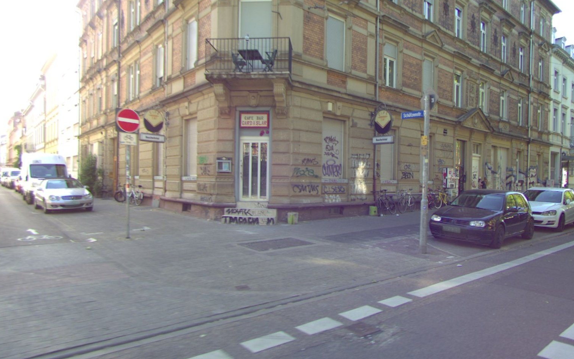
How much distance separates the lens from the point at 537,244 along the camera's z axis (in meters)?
9.61

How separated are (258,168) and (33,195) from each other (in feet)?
38.8

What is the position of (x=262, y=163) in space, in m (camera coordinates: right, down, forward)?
(-0.84, -0.54, 13.32)

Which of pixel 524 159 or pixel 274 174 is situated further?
pixel 524 159

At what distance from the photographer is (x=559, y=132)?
31.3m

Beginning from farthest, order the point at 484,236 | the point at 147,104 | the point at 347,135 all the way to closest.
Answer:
the point at 147,104 → the point at 347,135 → the point at 484,236

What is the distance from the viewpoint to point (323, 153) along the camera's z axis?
1422 cm

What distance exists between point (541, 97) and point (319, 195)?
24431 mm

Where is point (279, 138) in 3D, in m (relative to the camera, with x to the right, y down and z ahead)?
(-0.24, -1.35, 12.85)

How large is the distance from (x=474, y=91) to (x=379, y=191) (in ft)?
34.6

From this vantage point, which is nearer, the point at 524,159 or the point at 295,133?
the point at 295,133

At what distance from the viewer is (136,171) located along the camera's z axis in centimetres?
2092

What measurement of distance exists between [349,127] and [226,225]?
20.6 ft

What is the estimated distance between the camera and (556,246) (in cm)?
942

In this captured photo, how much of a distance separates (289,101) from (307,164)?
86.4 inches

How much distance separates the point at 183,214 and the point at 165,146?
3.67m

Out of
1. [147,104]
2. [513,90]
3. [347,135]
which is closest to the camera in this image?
[347,135]

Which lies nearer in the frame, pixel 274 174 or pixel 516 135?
pixel 274 174

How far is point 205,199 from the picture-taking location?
13636 mm

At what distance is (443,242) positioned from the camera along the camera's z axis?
9541 mm

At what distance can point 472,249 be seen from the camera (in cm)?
877

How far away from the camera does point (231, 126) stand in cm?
1305

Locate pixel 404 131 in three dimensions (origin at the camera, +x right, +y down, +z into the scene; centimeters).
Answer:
(544, -214, 1724)
